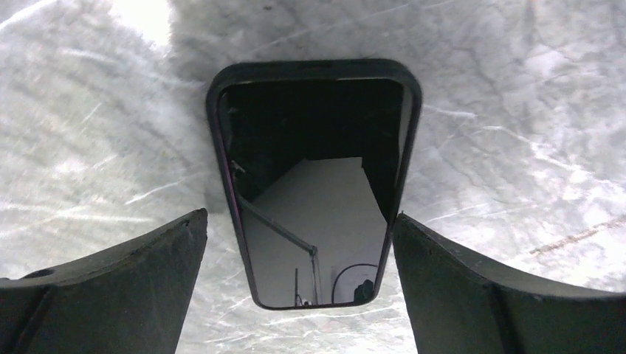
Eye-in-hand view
Q1. you're the gripper. is the phone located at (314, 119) less than 10 centimeters from your fingertips? (Y/N)
A1. Y.

